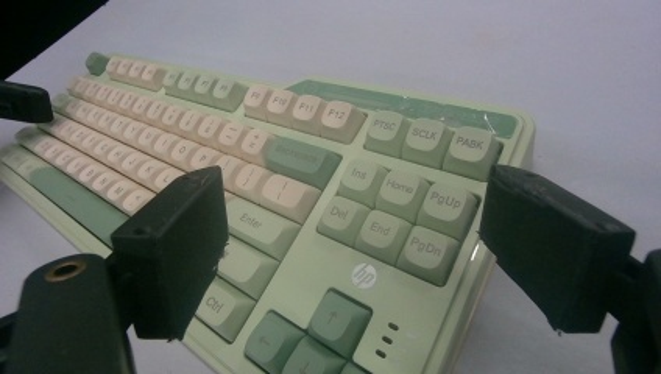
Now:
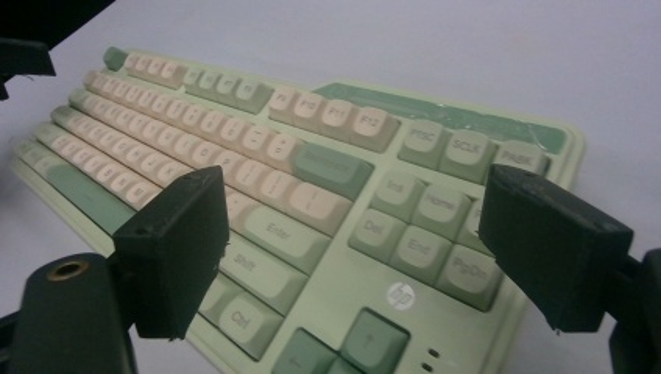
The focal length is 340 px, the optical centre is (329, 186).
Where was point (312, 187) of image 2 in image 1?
[283, 178]
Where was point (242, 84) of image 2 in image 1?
[218, 84]
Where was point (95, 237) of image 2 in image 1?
[78, 236]
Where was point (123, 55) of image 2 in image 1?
[105, 60]
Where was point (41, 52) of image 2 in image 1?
moved
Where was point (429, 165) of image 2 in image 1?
[391, 153]
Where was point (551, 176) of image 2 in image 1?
[502, 160]
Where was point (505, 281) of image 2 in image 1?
[459, 257]
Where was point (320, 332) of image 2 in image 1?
[289, 313]
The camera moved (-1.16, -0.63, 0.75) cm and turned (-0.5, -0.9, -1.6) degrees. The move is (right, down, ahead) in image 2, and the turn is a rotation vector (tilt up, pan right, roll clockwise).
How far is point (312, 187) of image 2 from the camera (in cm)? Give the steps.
In image 1: (283, 178)
Lens distortion: small
Without the rotation = (283, 178) rotated by (0.5, 0.9, 1.6) degrees = (289, 174)
Parallax in x = 289 − 312 = -23 px
Pixels from centre = 289 − 329 = -40 px
Depth = (focal length × move right − pixels from centre × move ahead) ÷ parallax = (340 × (-1.16) − (-40) × 0.75) ÷ (-23) = (-394.4 − (-30)) ÷ (-23) = -364.4 ÷ (-23) = 15.8 cm
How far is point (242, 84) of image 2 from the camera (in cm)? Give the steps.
In image 1: (218, 84)
Lens distortion: small
Without the rotation = (218, 84) rotated by (0.5, 0.9, 1.6) degrees = (227, 78)
Parallax in x = 227 − 242 = -15 px
Pixels from centre = 227 − 329 = -102 px
Depth = (focal length × move right − pixels from centre × move ahead) ÷ parallax = (340 × (-1.16) − (-102) × 0.75) ÷ (-15) = (-394.4 − (-76.5)) ÷ (-15) = -317.9 ÷ (-15) = 21.2 cm
